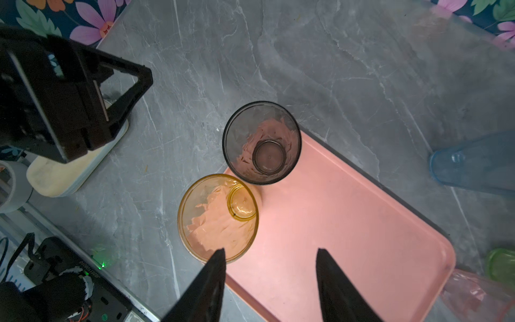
fingertip distance (the salmon-pink plastic tray located at 324,208)	23.9 centimeters.
